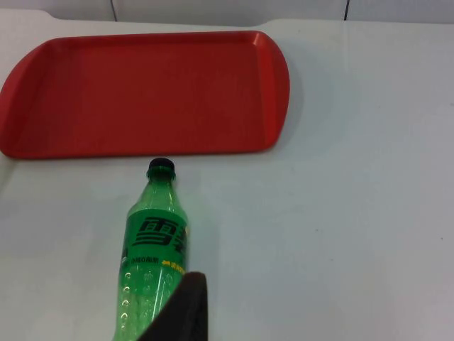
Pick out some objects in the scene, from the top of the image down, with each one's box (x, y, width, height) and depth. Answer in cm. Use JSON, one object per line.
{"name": "red tray", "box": [0, 31, 289, 127], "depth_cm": 61.1}
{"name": "green plastic bottle", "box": [114, 158, 73, 183], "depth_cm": 37.2}

